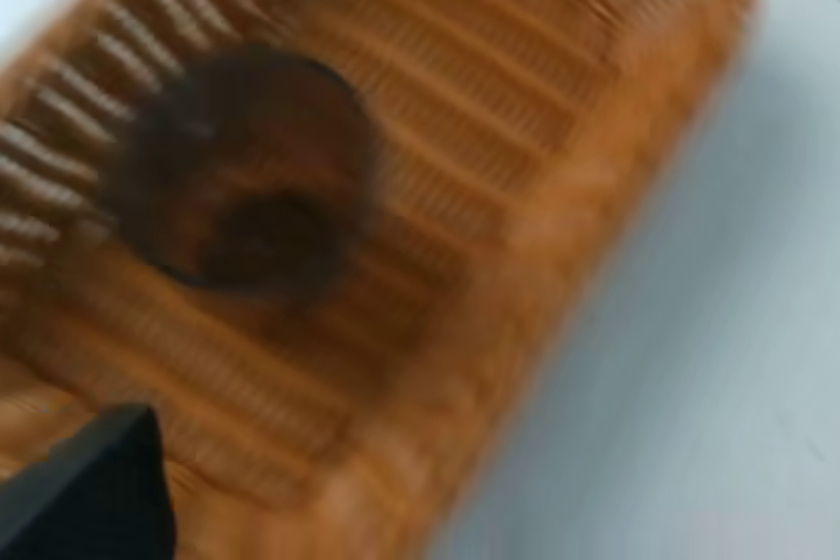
Q1. left shift needed to align gripper with the blurred cup near x=247, y=194?
A: Yes
B: No
A1. A: Yes

Q2. How far is it, along the gripper's heading, from the fingertips to the blurred cup near x=247, y=194?
A: 15.2 in
B: 8.3 in
A2. B: 8.3 in

